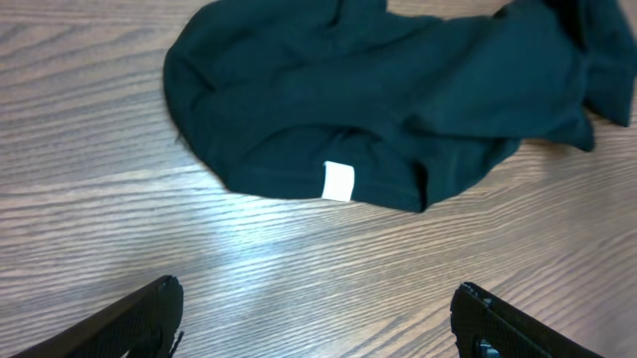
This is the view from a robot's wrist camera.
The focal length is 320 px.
In this wrist-cam shot, should you move up or down to point straight at the garment near (311, 83)?
Options: down | up
up

If the gripper were to line up with the white label near (339, 172), would it shift left or right?
Options: right | left
right

How far must I push the gripper forward so the fingertips line up with the garment near (311, 83)?
Options: 32.9 cm | 16.2 cm | 11.3 cm | 23.1 cm
23.1 cm

